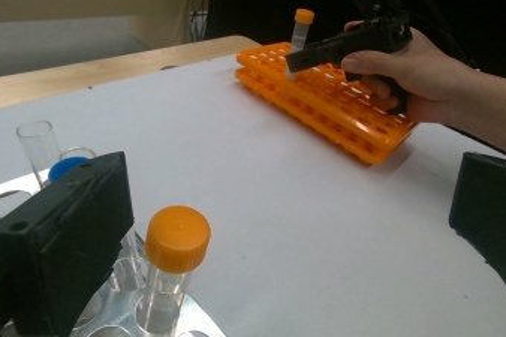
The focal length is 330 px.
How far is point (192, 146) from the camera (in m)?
0.35
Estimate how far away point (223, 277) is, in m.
0.24
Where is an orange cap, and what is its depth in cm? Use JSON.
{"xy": [177, 235], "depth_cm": 10.3}
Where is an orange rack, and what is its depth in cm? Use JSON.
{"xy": [327, 101], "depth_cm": 39.5}
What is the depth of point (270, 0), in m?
1.33
